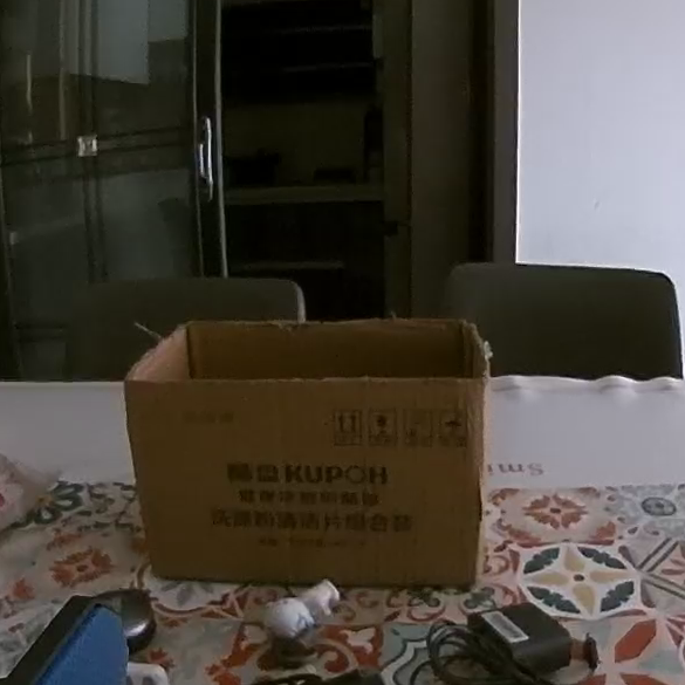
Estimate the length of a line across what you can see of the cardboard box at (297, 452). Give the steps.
Real size ≈ 22.6 cm
Edge pixels: (132, 452), (483, 452)
Size in the image = 483 − 132 = 351 px
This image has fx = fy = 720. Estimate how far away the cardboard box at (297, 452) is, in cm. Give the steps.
Depth = focal length × real size / size in the image = 720 × 22.6 / 351 = 46.4 cm
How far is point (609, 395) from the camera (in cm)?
85.2
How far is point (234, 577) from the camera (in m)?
0.476
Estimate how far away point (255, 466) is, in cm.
44.5
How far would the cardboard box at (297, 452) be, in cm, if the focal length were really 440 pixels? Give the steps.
Depth = focal length × real size / size in the image = 440 × 22.6 / 351 = 28.3 cm
